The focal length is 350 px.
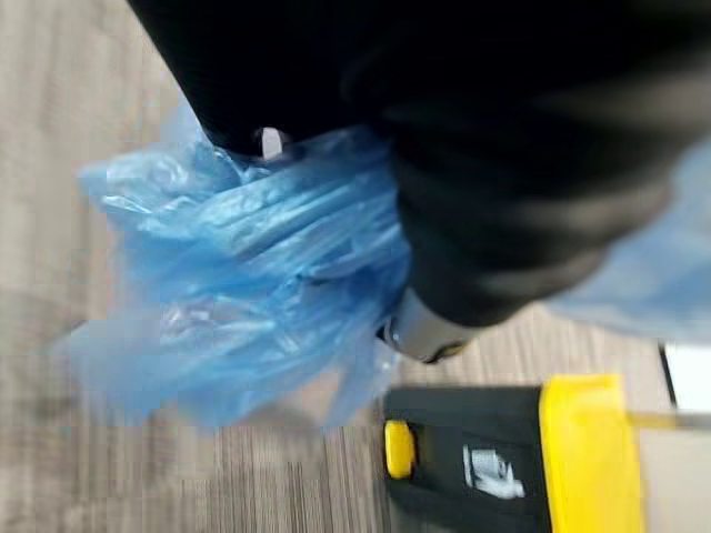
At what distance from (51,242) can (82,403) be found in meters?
0.233

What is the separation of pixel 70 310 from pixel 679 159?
638 mm

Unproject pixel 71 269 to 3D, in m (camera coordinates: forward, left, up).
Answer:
(0.505, 0.422, 0.024)

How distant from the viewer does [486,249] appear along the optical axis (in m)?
0.061

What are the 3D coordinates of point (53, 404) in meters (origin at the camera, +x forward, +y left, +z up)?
(0.455, 0.405, -0.156)

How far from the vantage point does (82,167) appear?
1.808ft

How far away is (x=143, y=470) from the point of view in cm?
49.6

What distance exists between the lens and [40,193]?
508 millimetres

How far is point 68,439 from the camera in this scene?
0.456 meters

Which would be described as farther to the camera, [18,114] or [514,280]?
[18,114]

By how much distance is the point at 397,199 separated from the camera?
7.5 cm

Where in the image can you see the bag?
(239, 284)

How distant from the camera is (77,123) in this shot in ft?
1.849

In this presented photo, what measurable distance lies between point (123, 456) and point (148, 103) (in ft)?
1.965

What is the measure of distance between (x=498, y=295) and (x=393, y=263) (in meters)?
0.041

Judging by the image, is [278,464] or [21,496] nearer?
[21,496]

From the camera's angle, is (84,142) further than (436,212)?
Yes

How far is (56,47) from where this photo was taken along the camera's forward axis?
57.4 cm
